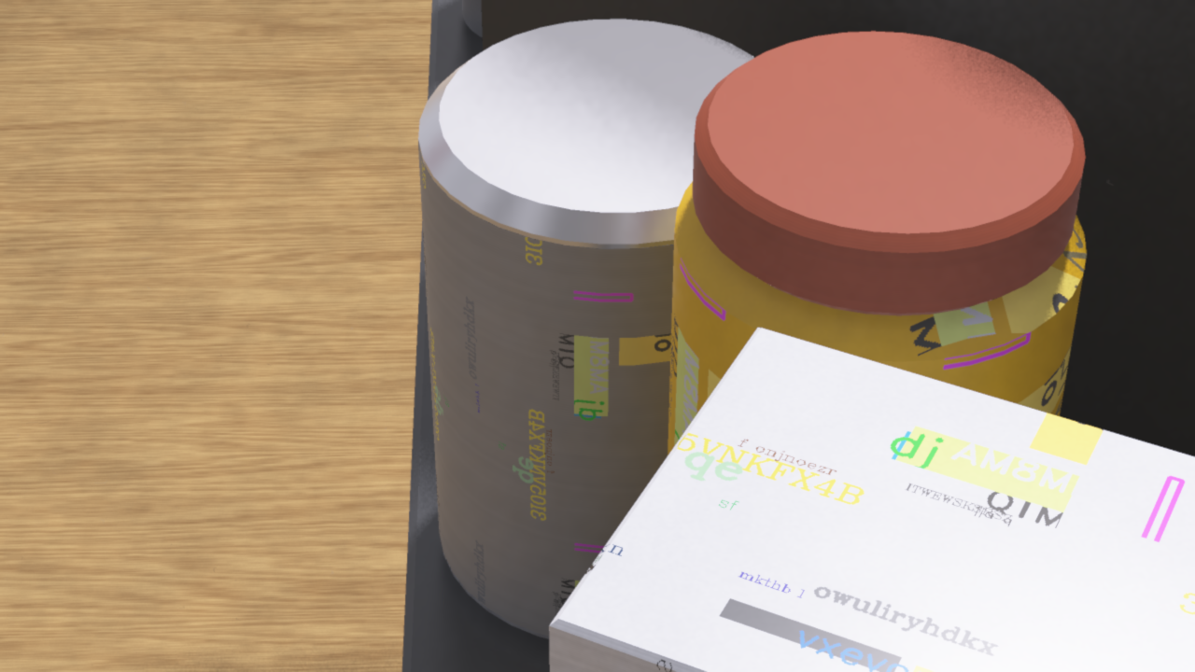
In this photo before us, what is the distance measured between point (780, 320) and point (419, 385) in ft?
0.69

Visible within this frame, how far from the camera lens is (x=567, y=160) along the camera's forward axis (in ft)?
1.38

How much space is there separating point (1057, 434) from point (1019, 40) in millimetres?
165

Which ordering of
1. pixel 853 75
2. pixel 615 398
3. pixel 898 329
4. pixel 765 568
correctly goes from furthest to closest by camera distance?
pixel 615 398 > pixel 853 75 > pixel 898 329 > pixel 765 568

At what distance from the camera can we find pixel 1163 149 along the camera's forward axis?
1.388 ft

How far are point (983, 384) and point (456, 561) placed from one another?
0.17 m

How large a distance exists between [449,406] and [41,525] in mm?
1312

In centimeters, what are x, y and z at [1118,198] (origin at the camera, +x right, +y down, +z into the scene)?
(9.8, -2.6, 43.6)

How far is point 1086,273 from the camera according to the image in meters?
0.45

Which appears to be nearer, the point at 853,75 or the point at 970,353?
the point at 970,353

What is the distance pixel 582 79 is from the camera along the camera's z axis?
442mm

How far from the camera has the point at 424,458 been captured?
522mm

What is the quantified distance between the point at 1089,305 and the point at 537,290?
4.46 inches

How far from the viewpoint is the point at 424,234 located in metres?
0.44

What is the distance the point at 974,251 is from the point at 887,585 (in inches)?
3.19

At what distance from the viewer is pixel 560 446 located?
439 mm

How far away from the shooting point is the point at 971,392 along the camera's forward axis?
0.29 meters

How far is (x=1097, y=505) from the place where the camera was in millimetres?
278

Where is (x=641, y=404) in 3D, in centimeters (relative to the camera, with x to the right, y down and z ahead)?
(0.8, 1.3, 43.1)

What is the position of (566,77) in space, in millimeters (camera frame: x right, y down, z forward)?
(-6, -49, 443)

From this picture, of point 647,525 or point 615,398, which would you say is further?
point 615,398

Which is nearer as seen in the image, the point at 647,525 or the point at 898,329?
the point at 647,525

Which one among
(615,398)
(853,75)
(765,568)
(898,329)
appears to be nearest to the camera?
(765,568)
